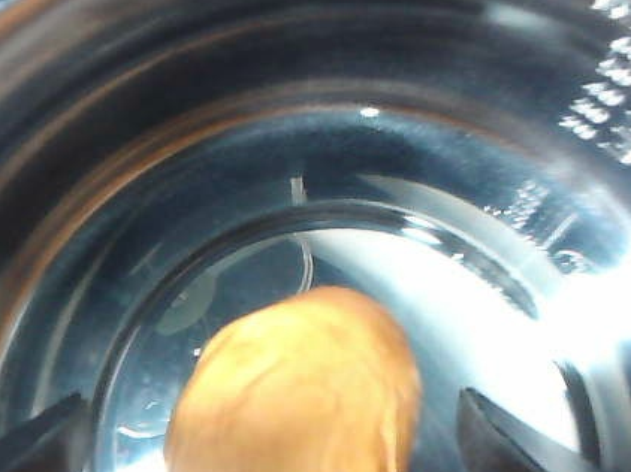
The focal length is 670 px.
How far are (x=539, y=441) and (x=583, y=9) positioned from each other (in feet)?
0.260

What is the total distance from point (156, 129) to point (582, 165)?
0.105 meters

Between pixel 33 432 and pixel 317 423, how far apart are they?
4.6 cm

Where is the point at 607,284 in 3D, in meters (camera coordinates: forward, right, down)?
(0.172, 0.072, 0.012)

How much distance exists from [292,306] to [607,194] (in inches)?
3.23

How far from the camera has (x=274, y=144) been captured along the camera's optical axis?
0.188 metres

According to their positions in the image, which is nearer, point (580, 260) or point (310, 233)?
point (580, 260)

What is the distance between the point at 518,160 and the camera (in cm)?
17.4

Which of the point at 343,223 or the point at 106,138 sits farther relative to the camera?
the point at 343,223

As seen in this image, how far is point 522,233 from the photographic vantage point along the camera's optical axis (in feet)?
0.606

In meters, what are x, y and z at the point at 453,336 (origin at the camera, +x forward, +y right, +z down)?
(0.194, 0.039, 0.029)

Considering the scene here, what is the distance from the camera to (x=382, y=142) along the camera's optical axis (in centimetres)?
18.4

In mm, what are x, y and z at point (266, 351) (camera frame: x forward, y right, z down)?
(121, -9, 21)

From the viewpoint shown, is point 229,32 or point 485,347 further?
point 485,347

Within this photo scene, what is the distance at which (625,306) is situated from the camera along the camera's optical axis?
0.556 ft

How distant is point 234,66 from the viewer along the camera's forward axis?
0.167 metres

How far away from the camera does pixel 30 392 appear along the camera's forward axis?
18.3 centimetres

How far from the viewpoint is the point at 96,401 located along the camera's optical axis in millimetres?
189

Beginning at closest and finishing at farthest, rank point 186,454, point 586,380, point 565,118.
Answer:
point 186,454 → point 565,118 → point 586,380

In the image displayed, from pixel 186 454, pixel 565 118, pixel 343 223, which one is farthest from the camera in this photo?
pixel 343 223

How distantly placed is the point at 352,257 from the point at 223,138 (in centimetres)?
5.3

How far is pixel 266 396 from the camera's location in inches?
4.62
